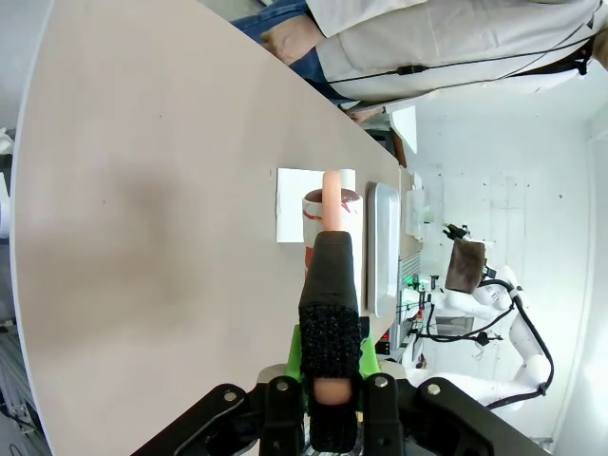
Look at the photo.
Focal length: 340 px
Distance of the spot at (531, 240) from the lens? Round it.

Roughly 127 in from the viewpoint.

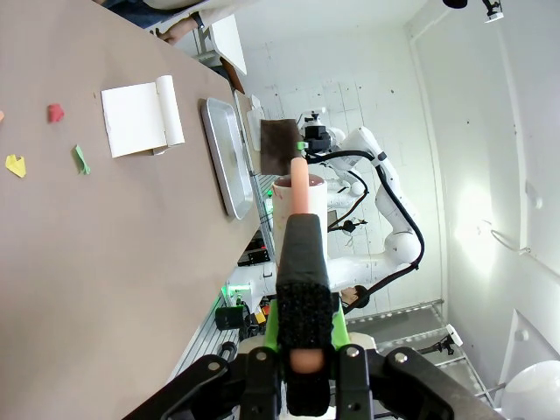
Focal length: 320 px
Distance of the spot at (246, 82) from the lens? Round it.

Roughly 149 in from the viewpoint.

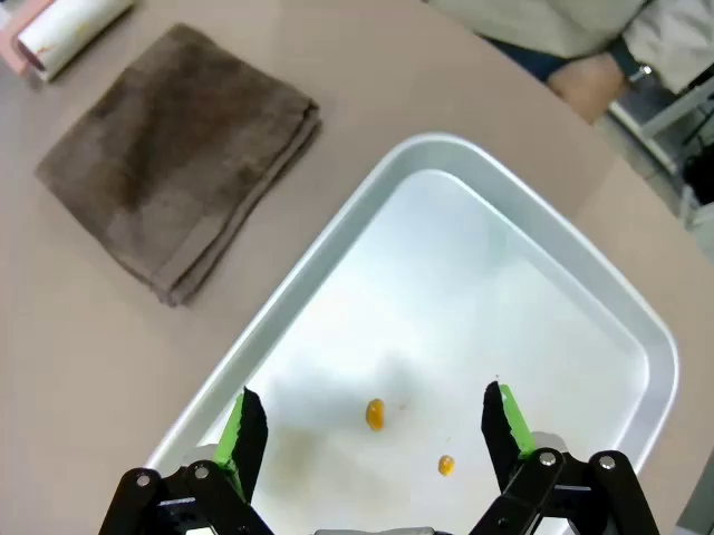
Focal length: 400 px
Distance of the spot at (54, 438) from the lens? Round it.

Roughly 8 in from the viewpoint.

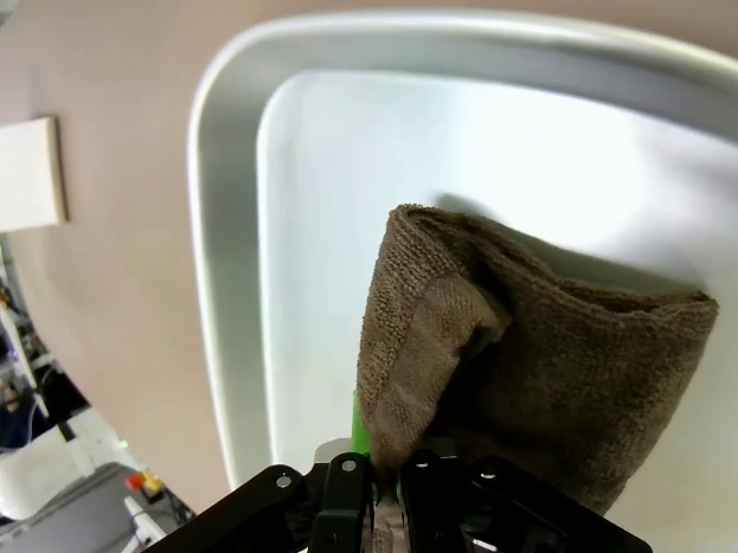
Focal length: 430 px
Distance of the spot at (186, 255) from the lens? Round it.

Roughly 9 in from the viewpoint.

